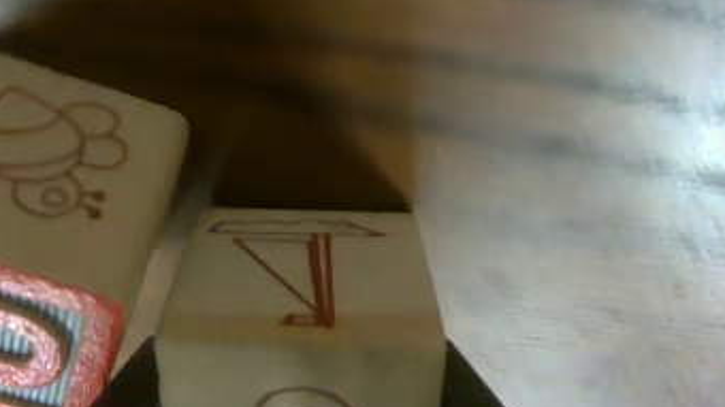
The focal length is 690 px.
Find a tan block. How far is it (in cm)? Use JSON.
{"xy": [303, 348], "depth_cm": 6.9}
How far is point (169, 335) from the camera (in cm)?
7.0
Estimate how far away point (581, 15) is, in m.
0.077
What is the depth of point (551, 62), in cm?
8.1
